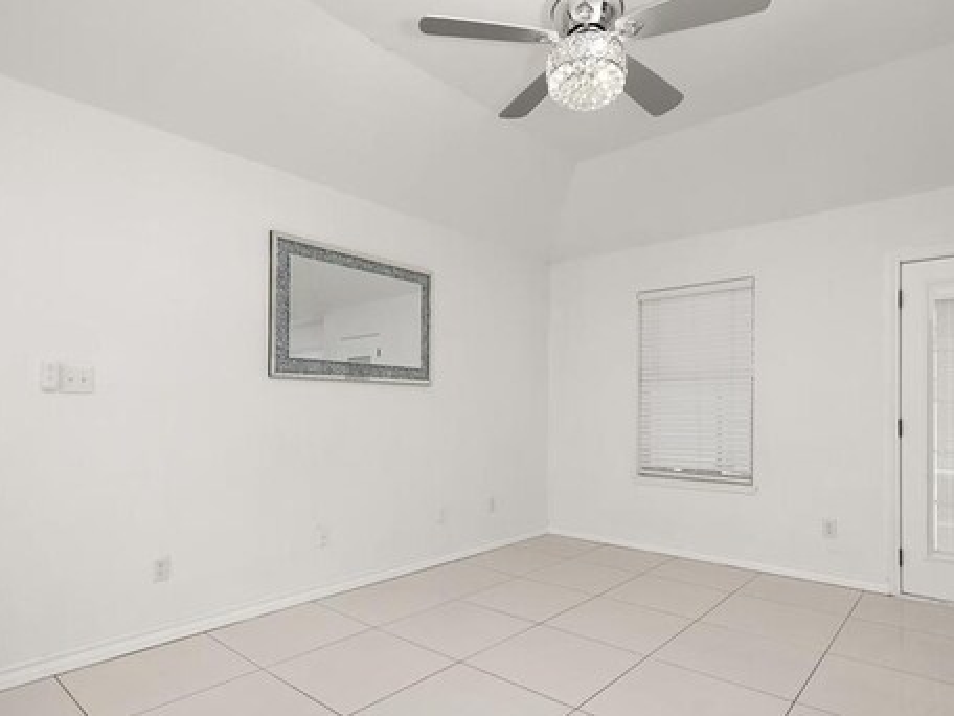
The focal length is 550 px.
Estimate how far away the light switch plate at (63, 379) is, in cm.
239.5
